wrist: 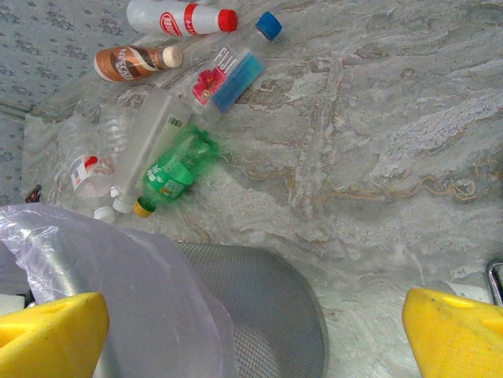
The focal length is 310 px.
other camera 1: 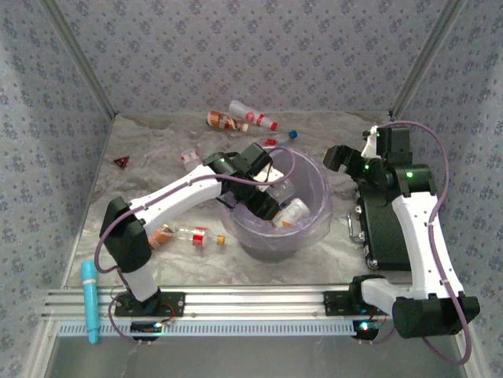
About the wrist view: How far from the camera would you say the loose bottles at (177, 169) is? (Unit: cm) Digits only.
42.5

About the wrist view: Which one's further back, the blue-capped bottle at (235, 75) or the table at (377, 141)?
blue-capped bottle

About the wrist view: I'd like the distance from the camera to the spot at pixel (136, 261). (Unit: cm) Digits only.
15.3

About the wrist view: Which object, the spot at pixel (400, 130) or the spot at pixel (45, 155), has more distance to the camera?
spot at pixel (45, 155)

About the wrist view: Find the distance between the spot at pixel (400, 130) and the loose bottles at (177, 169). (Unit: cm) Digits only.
28.3

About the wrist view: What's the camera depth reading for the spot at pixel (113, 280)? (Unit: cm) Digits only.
13.7

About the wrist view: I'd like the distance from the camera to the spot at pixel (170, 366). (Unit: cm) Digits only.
13.1

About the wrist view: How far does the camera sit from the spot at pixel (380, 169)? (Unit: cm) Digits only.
33.6

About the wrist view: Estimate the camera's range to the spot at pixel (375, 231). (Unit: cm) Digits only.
33.0

